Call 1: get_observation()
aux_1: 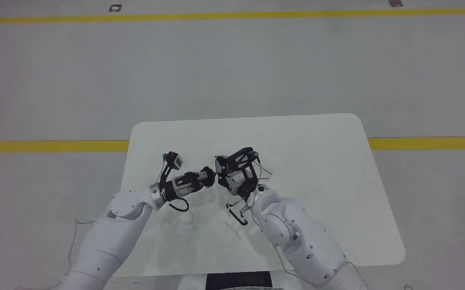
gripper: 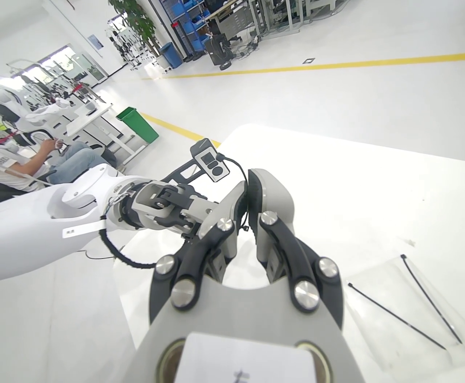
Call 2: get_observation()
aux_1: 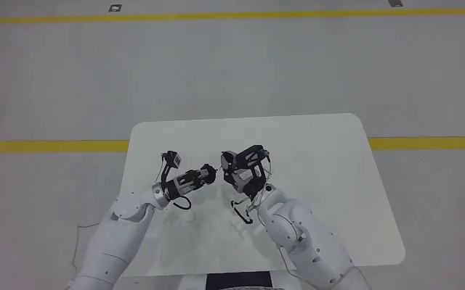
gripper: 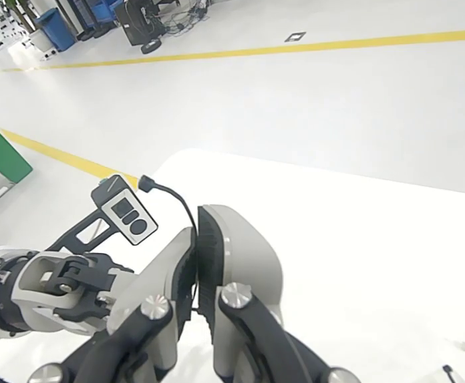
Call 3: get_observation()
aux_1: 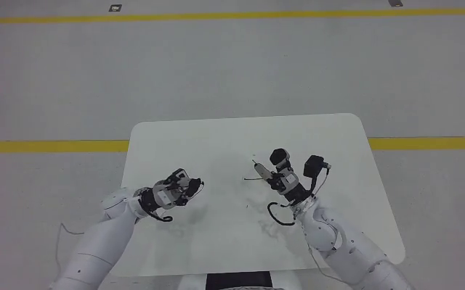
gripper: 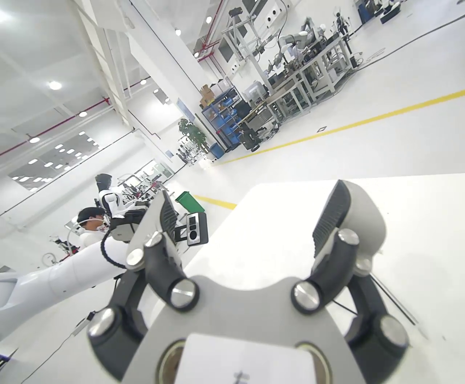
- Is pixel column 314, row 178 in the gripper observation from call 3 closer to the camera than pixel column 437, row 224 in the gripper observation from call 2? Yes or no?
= no
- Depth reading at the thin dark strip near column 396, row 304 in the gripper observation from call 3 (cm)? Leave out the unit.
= 20.6
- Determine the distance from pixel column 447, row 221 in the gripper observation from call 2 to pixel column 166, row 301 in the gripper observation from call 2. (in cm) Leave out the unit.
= 38.3
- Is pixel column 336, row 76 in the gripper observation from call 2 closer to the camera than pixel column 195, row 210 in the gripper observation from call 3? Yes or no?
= yes
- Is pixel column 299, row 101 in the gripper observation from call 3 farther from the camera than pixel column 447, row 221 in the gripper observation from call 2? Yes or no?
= yes
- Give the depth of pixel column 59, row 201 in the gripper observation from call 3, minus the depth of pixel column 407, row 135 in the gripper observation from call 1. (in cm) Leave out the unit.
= 418.0
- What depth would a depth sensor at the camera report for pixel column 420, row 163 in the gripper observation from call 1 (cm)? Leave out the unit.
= 29.8
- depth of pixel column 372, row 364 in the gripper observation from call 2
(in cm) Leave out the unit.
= 28.1
